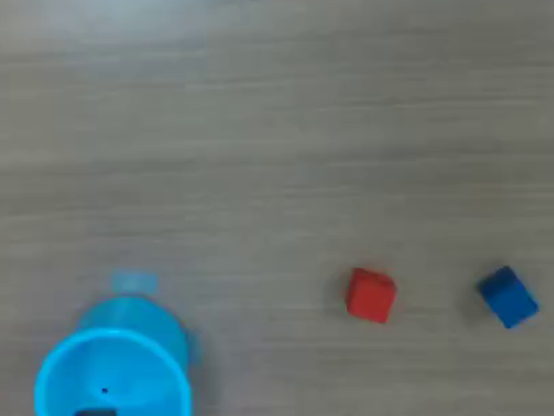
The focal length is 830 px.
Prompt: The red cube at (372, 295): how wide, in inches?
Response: approximately 1.2 in

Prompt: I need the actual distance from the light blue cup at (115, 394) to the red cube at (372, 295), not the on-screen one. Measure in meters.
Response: approximately 0.196 m

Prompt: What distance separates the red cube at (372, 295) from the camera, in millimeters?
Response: approximately 549 mm

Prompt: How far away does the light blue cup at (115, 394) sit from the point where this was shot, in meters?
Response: approximately 0.599 m

